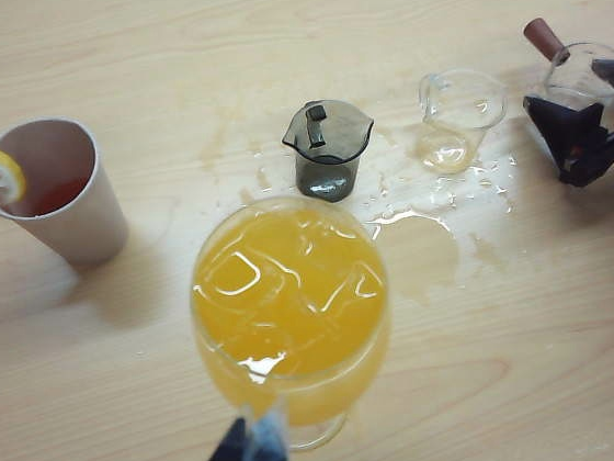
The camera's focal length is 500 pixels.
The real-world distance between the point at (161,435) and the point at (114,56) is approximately 13.8 inches.
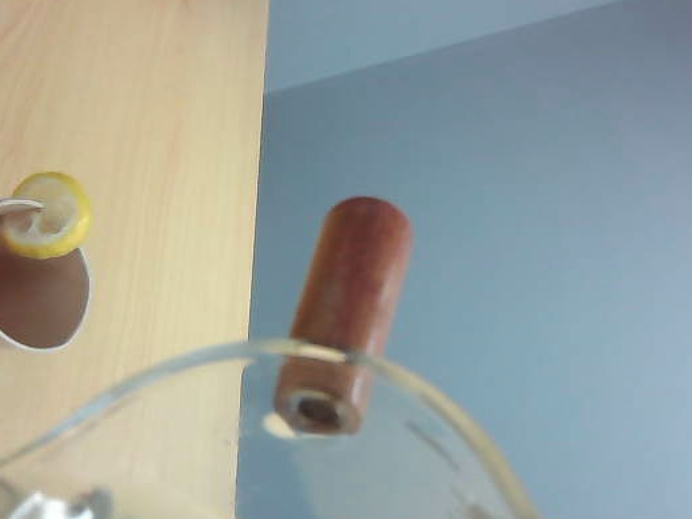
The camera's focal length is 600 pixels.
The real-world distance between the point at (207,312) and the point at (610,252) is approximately 53.6 inches.
